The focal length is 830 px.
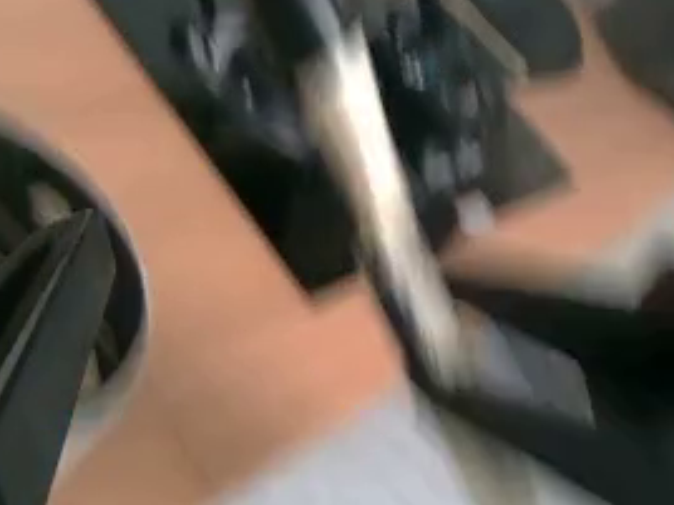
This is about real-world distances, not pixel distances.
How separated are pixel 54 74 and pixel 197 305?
234mm

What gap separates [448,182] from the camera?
94.6 cm

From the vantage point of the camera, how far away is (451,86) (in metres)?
0.97

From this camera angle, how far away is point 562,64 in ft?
3.71

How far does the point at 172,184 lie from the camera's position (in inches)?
27.23

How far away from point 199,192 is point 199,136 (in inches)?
2.93

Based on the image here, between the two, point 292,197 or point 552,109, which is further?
point 552,109

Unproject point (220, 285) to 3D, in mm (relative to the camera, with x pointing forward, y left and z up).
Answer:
(655, 93, -26)

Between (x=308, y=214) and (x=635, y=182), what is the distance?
2.772 feet

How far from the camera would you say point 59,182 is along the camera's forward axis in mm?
320

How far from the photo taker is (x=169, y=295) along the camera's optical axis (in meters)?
0.61

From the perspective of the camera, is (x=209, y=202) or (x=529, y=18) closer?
(x=209, y=202)

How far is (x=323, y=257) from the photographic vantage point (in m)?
0.78

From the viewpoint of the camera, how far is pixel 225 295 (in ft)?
2.14

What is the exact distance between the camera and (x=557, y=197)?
116.4 centimetres

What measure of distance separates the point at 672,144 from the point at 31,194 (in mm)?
1648

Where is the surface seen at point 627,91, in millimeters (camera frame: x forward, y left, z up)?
(1720, -616, 342)

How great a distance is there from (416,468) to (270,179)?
46.57 inches

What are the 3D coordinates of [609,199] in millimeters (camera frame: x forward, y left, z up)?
(1301, -438, 85)

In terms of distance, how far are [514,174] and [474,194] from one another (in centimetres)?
14.8
